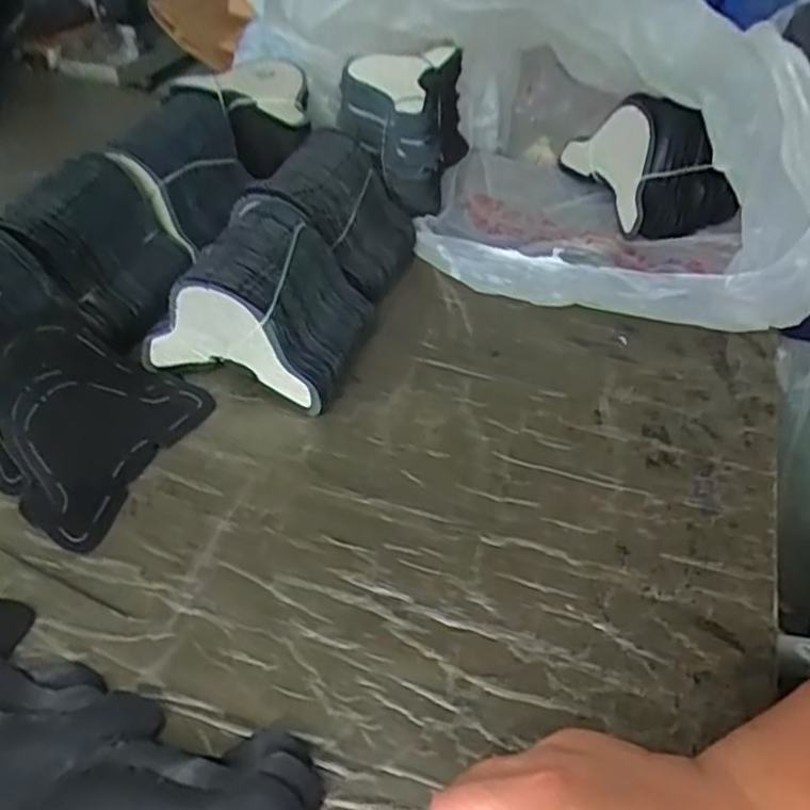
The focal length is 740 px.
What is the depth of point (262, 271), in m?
0.496
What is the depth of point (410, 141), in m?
0.593
